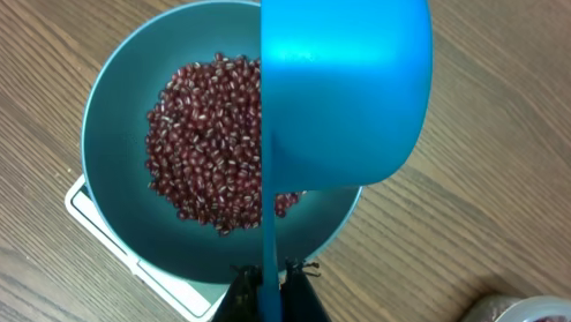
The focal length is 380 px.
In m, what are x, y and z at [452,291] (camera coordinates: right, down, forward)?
(0.144, 0.112, 0.325)

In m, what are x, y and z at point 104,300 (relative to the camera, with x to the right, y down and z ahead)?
(-0.152, 0.117, 0.314)

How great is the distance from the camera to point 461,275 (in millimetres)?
325

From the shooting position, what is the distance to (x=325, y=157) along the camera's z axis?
0.10 meters

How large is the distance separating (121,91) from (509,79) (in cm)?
31.7

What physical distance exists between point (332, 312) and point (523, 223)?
0.599 feet

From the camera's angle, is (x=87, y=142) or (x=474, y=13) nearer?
(x=87, y=142)

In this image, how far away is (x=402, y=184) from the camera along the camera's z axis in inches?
12.70

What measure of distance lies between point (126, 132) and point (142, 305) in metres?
0.15

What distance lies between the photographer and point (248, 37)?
0.821 feet

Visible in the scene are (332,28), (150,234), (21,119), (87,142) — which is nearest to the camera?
(332,28)

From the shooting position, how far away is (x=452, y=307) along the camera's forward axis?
0.33 meters

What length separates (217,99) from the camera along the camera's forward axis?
260mm

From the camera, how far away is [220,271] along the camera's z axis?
229 millimetres

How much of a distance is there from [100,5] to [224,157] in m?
0.18

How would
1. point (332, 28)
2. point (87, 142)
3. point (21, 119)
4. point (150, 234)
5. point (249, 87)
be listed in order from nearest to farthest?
point (332, 28) < point (87, 142) < point (150, 234) < point (249, 87) < point (21, 119)

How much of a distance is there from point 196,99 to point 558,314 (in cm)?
28.5

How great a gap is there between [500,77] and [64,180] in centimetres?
38.6

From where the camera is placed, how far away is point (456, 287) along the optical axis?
0.33 meters

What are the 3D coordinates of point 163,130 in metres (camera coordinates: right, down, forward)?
(-0.086, -0.021, 0.260)

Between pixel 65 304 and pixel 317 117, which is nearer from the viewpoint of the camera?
pixel 317 117

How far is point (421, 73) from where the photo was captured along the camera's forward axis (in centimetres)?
9.4

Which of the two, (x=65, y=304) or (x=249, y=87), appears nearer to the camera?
(x=249, y=87)
